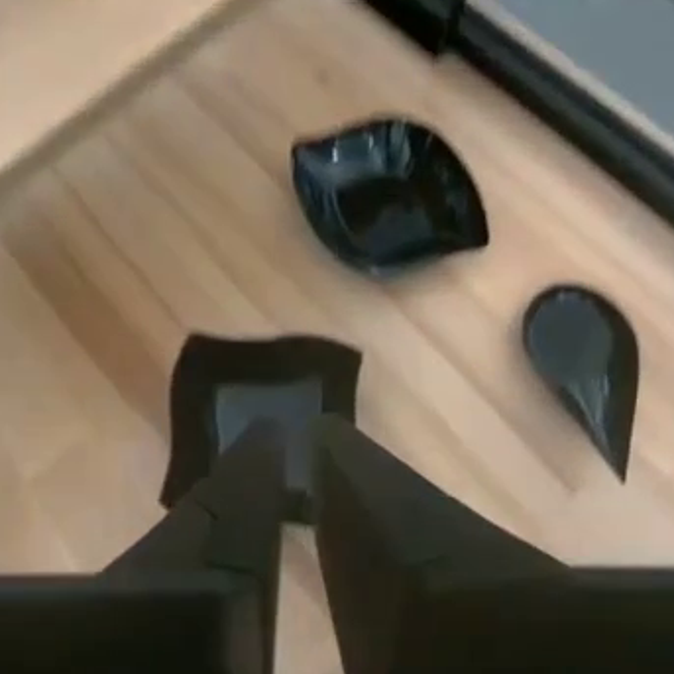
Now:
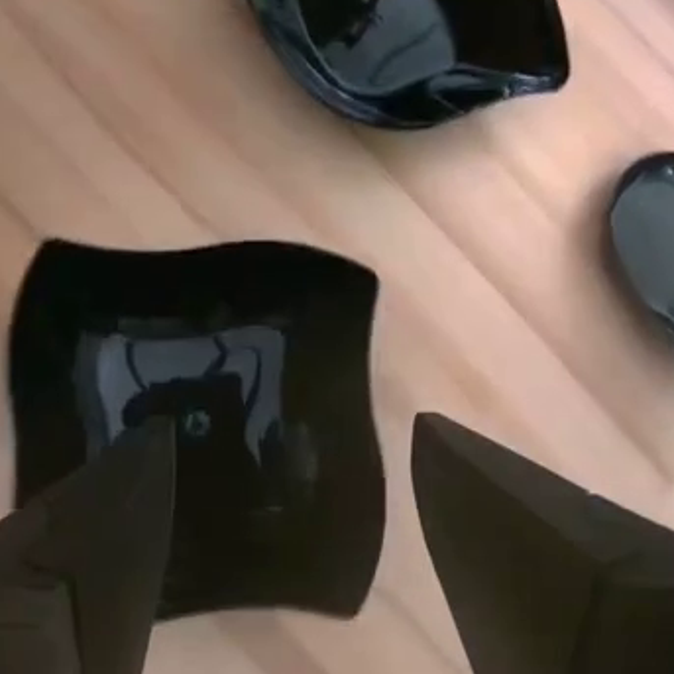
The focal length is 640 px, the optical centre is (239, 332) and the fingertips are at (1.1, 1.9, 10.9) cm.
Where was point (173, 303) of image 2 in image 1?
[256, 368]
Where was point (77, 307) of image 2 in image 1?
[207, 370]
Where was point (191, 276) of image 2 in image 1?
[267, 353]
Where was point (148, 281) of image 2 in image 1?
[242, 356]
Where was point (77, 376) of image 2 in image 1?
[206, 409]
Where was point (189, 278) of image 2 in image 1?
[266, 354]
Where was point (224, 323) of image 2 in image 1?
[284, 381]
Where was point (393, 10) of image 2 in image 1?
[394, 206]
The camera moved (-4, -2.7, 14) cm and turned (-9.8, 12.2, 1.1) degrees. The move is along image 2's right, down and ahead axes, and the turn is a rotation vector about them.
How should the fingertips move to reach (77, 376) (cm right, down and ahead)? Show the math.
Same point in image 1: (206, 409)
Lens distortion: small
Without the rotation = (206, 409) rotated by (9.8, -12.2, -1.1) degrees = (66, 301)
Parallax in y = 301 - 376 = -75 px
Pixels from centre = 301 - 332 = -31 px
Depth = (focal length * move down - pixels from centre * move ahead) / parallax = (640 * (-2.7) - (-31) * 14) / (-75) = (-1728 - (-434)) / (-75) = -1294 / (-75) = 17.3 cm
Right of the camera = (x - centre x) * depth / focal length = (77 - 239) * 17.3 / 640 = -4.4 cm
Down from the camera = (y - centre y) * depth / focal length = (376 - 332) * 17.3 / 640 = 1.2 cm
Offset = (right, down, depth) - fingertips = (-4.4, 1.2, 17.3) - (1.1, 1.9, 10.9) = (-5.5, -0.7, 6.4) cm
Would closing now pinch that exact spot? no
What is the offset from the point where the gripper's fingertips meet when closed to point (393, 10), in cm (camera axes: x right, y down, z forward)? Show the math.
Same point in image 1: (394, 206)
Lens distortion: small
Without the rotation = (394, 206) rotated by (9.8, -12.2, -1.1) degrees = (255, 90)
Parallax in x = 255 - 393 = -138 px
Pixels from centre = 255 - 239 = 16 px
Depth = (focal length * move right - pixels from centre * move ahead) / parallax = (640 * (-4) - 16 * 14) / (-138) = (-2560 - 224) / (-138) = -2784 / (-138) = 20.2 cm
Right of the camera = (x - centre x) * depth / focal length = (393 - 239) * 20.2 / 640 = 4.9 cm
Down from the camera = (y - centre y) * depth / focal length = (10 - 332) * 20.2 / 640 = -10.2 cm
Offset = (right, down, depth) - fingertips = (4.9, -10.2, 20.2) - (1.1, 1.9, 10.9) = (3.8, -12.1, 9.3) cm
Would closing now pinch that exact spot? no
